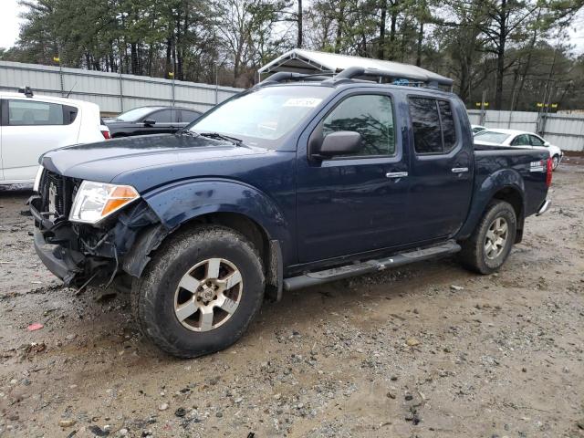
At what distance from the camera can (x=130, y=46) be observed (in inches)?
1474

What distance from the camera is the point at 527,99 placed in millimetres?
38656

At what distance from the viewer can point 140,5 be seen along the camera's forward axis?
33688 mm

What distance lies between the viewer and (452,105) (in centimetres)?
455

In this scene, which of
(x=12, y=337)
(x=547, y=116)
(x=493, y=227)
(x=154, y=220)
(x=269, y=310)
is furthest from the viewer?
(x=547, y=116)

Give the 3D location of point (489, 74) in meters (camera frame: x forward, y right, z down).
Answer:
(36.25, 15.60, -11.42)

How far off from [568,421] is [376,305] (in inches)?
69.3

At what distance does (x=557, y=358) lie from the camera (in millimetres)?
3383

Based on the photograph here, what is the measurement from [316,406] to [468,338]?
5.19ft

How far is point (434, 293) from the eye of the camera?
4562mm

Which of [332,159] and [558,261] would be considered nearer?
[332,159]

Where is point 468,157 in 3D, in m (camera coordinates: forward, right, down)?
(4.52, 1.74, -0.61)

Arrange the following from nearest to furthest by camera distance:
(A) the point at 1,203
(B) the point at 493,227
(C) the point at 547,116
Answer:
1. (B) the point at 493,227
2. (A) the point at 1,203
3. (C) the point at 547,116

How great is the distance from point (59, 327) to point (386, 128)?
3025 mm

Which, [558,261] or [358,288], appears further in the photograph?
[558,261]

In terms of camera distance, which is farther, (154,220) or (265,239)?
(265,239)

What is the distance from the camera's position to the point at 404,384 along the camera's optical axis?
294cm

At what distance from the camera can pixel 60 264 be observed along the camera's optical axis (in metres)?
2.96

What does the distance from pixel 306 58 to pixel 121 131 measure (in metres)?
10.7

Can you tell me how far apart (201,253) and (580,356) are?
2.90m

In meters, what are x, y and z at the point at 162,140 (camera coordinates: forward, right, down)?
(3.53, -0.99, -0.60)

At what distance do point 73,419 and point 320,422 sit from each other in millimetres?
1329

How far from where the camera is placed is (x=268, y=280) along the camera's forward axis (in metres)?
3.38
